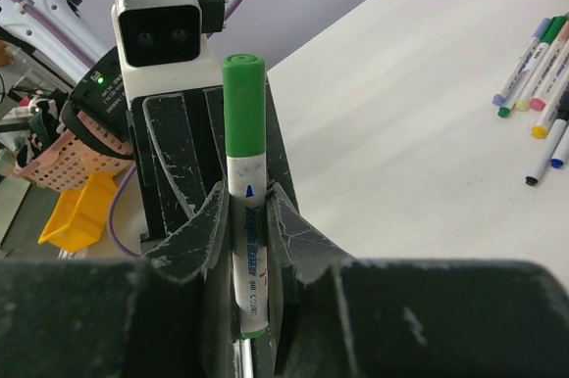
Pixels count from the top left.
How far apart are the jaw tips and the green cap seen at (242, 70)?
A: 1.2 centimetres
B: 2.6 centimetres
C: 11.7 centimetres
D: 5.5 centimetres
D: 5.5 centimetres
